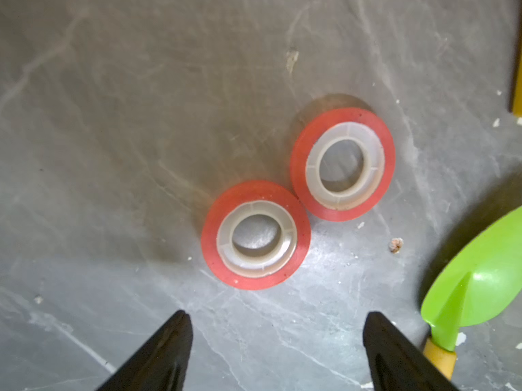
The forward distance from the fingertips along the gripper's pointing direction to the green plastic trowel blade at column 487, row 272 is 0.052 meters.
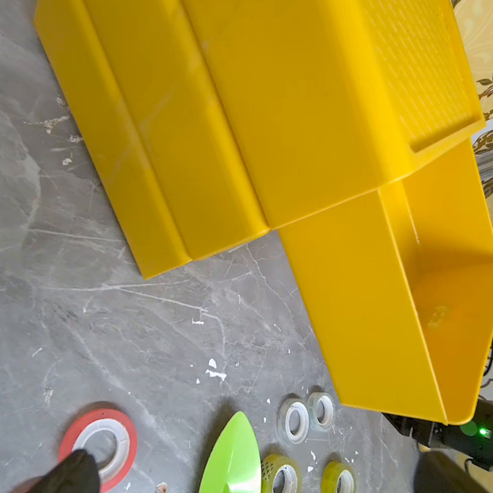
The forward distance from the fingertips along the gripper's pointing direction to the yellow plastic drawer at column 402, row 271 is 0.065 meters.
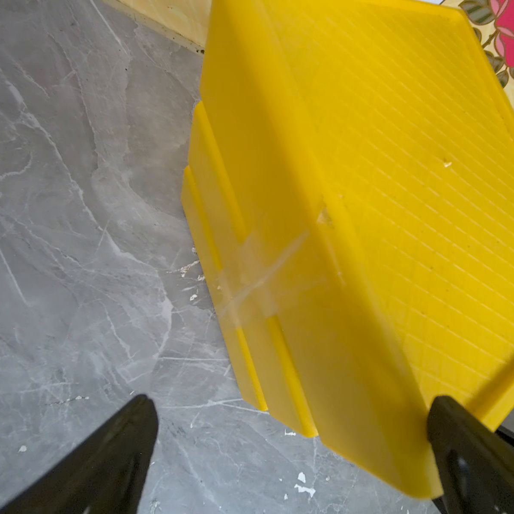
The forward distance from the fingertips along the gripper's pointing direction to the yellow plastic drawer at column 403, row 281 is 0.036 meters.
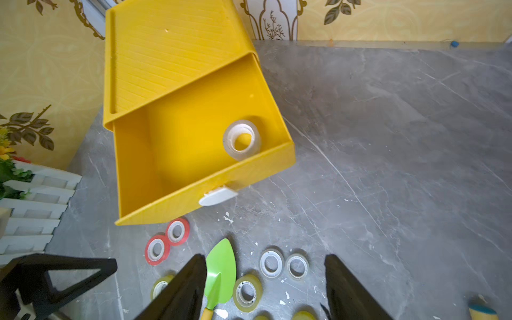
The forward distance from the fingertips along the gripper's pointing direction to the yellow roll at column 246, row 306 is 0.108 meters.
